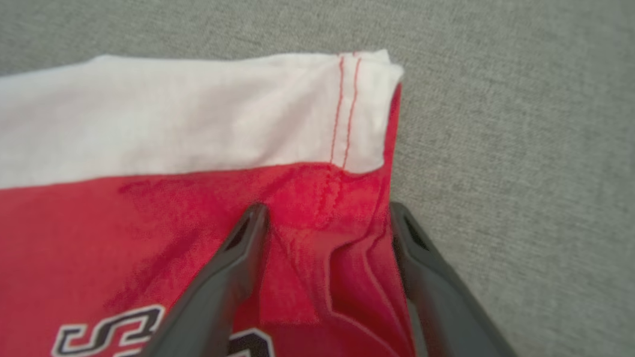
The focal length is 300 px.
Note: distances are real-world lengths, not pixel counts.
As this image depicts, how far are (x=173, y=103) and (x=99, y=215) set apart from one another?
0.04m

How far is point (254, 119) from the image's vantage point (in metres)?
0.10

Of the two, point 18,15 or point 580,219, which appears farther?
point 18,15

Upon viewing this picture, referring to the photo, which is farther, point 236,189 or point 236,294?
point 236,189

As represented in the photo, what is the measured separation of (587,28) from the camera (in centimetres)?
11.3

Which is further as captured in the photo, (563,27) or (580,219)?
(563,27)

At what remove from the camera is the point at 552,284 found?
0.282 feet

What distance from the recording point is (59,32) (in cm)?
11.1

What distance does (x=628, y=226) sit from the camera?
0.09 metres

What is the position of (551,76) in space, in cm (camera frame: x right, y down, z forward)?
(8.4, -3.7, 10.5)

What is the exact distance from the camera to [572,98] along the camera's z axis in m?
0.10

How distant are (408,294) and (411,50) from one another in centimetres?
8.4

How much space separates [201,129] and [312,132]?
0.124 feet

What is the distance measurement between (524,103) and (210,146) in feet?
0.36

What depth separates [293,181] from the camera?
98mm

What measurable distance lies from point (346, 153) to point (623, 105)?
10.1 cm

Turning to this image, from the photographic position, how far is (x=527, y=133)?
9.8 cm

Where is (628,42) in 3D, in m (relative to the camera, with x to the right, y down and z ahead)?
(0.121, -0.053, 0.111)

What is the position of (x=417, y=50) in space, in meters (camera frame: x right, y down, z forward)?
(0.036, -0.046, 0.108)

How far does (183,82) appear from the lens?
0.335ft
